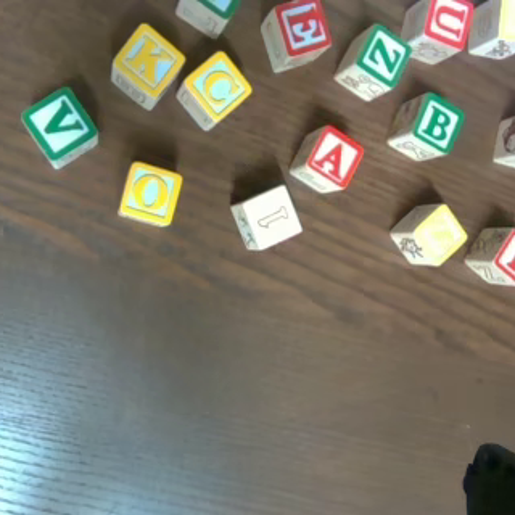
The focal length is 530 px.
**Going by the picture, should the red-lettered block at pixel 504,256 be shifted right or left to make it more off-centre?**
right

**Ranked by vertical place in the image, with rank 1 nearest the top edge, which of the yellow-faced cube at pixel 214,90 or the red-lettered block at pixel 504,256 has the lower-numbered rank?**
the yellow-faced cube

**If the robot finishes with the yellow-faced cube at pixel 214,90 and moves on to the red-lettered block at pixel 504,256, is its sideways motion in the image to the right or left?**
right

